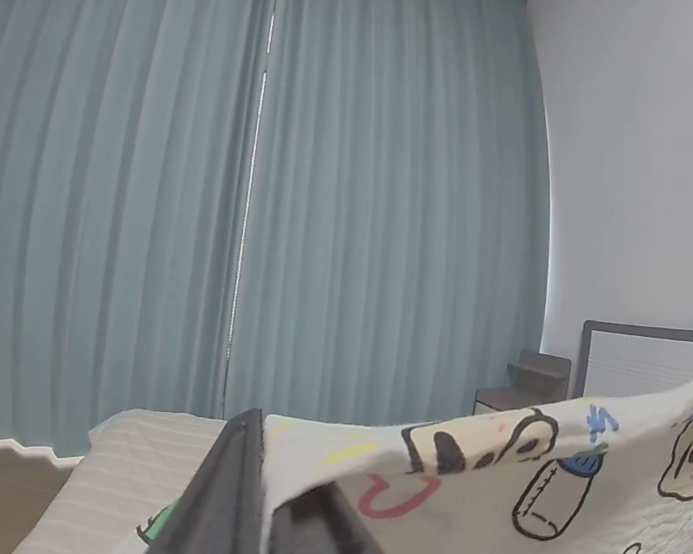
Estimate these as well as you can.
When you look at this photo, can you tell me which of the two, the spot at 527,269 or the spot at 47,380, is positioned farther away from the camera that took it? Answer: spot at 527,269
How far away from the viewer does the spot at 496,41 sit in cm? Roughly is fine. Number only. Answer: 201
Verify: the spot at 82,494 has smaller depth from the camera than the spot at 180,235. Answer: Yes.
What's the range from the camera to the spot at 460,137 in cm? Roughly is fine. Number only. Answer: 189
